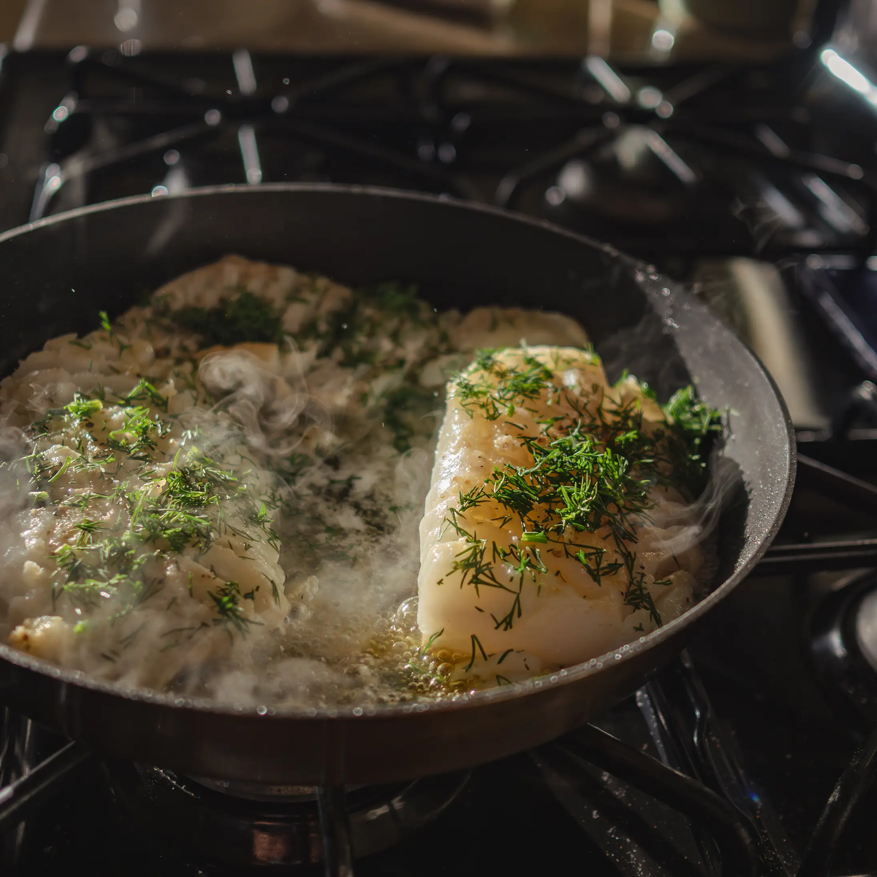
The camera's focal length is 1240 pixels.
The stove burner located at (272, 814) — how long is it?
9.2 centimeters
How wide is the cooked fish fillet located at (541, 520), for grasping purposes?
8.6 centimeters
Can you measure the cooked fish fillet located at (541, 520) to the stove burner located at (272, 814)?
12.4 centimeters
In this image, which is closer: the cooked fish fillet located at (541, 520) or the frying pan rim?
the frying pan rim
